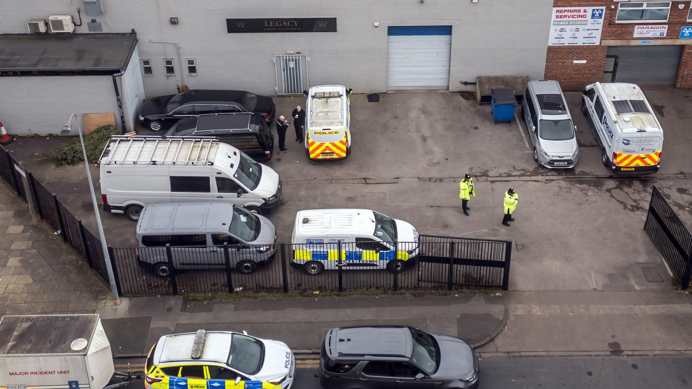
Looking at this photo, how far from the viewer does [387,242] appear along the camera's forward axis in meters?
20.3

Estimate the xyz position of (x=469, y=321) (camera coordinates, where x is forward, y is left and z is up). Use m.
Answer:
(19.50, -3.26, -3.36)

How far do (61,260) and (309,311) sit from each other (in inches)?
303

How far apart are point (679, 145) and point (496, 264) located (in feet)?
36.4

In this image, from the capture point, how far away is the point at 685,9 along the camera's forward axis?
2870 cm

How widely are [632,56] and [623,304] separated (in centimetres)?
1377

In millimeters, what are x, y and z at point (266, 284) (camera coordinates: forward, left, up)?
(20786, 2252, -2526)

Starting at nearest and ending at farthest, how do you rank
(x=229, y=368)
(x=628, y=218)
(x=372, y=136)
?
(x=229, y=368) → (x=628, y=218) → (x=372, y=136)

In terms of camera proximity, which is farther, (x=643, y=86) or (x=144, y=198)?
(x=643, y=86)

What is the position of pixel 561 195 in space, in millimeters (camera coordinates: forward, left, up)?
(24610, -7120, -18)

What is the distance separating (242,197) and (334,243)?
4.10m

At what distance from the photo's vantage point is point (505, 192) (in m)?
24.8

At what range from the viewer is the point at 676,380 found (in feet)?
58.7

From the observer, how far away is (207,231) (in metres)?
20.2

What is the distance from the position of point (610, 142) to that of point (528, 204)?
13.3 ft

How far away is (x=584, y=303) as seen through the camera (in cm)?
2019

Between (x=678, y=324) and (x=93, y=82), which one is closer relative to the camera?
(x=678, y=324)

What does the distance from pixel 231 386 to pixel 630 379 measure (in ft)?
31.3

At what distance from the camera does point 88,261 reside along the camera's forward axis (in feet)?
70.1

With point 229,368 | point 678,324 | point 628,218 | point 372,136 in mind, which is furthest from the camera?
point 372,136

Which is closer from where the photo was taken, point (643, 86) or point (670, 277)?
point (670, 277)

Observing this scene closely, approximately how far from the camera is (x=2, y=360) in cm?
1613

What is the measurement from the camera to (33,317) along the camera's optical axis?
57.0 feet
